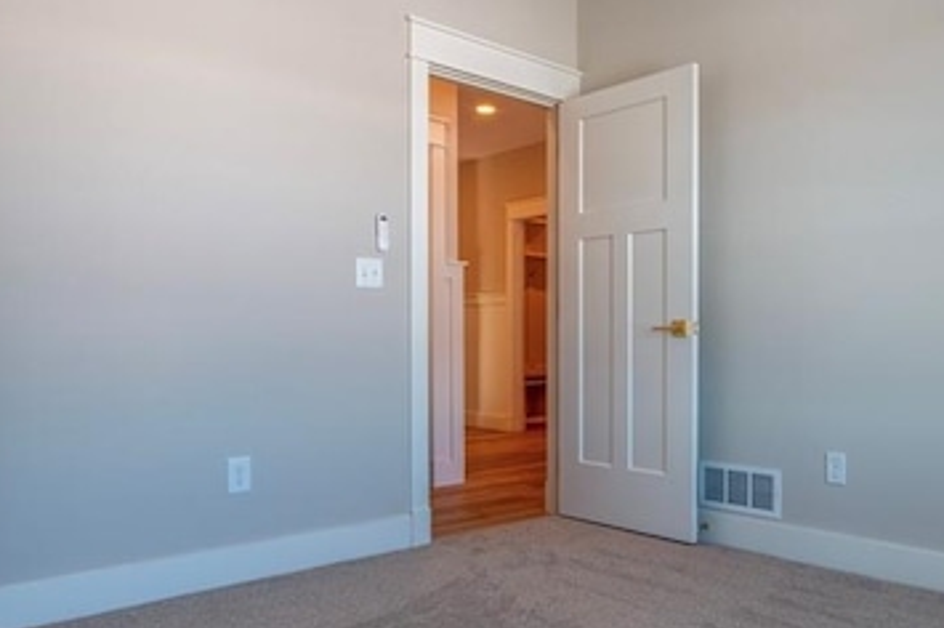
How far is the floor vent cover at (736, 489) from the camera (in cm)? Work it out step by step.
Edges: (701, 482), (780, 494)
Actual size ≈ 33.2 cm
Apparent size = √((780 − 701)² + (494 − 482)²) = 80 px
Focal length ≈ 770 px
Depth = focal length × actual size ÷ apparent size = 770 × 33.2 ÷ 80 = 319.6 cm
